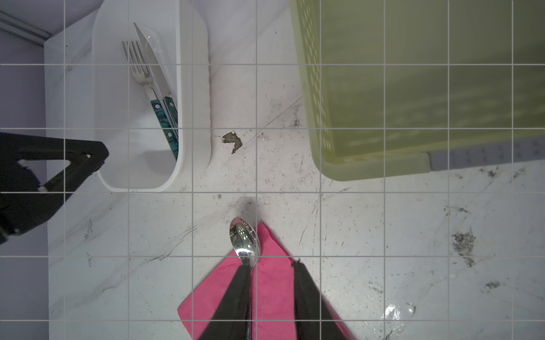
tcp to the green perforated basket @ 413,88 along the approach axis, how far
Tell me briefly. Approx. 5.0 in.
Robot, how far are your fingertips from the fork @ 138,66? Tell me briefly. 14.1 in away.
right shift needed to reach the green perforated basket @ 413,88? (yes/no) yes
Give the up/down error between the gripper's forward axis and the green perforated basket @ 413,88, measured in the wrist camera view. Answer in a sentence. Offset is 2.6 in up.
